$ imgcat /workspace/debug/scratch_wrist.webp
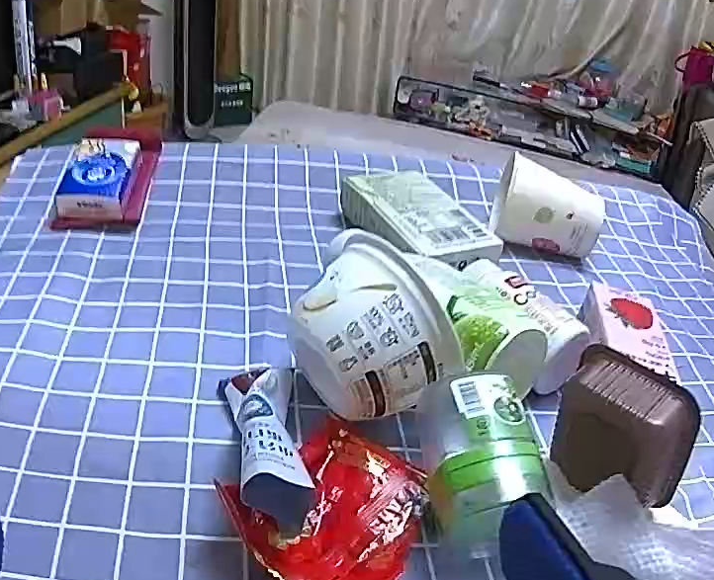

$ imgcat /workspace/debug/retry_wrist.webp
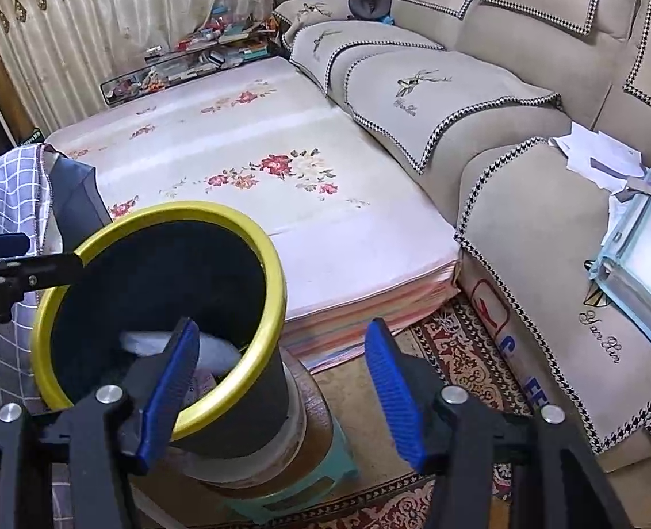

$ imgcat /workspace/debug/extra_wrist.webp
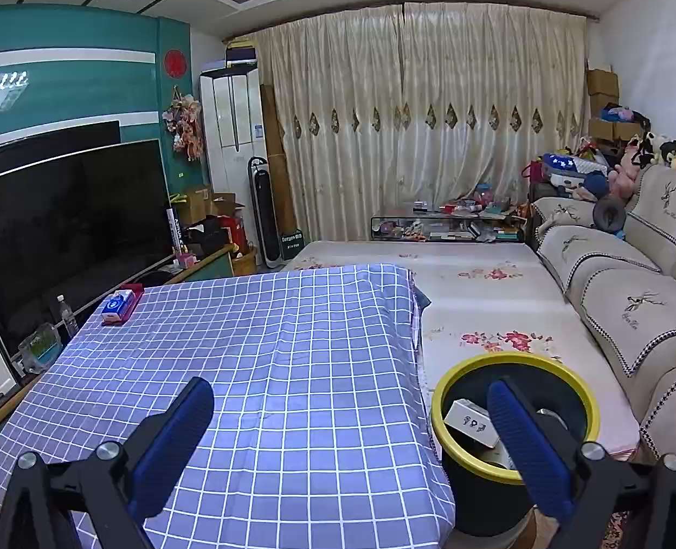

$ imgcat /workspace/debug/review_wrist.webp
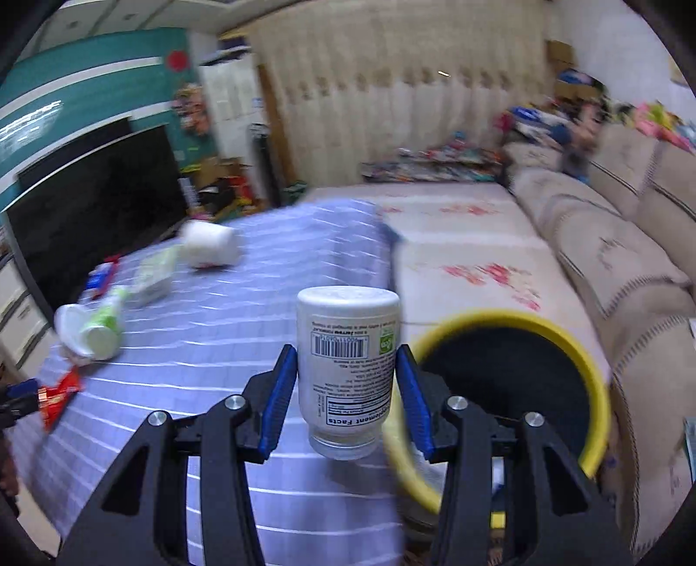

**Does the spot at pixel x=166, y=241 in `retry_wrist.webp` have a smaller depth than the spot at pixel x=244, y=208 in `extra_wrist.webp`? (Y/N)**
Y

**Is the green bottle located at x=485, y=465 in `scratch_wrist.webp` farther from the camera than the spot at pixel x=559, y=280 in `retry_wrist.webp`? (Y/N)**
N

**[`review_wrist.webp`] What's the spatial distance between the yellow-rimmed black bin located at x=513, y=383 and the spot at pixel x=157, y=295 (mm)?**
519

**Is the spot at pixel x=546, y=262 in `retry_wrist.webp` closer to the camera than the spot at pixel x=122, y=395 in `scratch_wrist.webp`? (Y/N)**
N

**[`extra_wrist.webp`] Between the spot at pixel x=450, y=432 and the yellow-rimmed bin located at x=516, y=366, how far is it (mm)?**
168

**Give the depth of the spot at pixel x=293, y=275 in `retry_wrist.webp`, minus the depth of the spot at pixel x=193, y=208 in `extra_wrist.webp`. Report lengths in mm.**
-1282

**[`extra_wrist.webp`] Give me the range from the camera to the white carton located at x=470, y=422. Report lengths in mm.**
338

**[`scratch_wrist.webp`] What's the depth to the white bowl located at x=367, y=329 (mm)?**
264

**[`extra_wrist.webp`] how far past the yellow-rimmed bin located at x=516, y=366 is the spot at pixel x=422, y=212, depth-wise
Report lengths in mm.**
2307

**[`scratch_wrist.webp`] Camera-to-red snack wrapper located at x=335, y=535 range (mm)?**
237

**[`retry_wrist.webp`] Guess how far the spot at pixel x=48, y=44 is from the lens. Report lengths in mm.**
1607

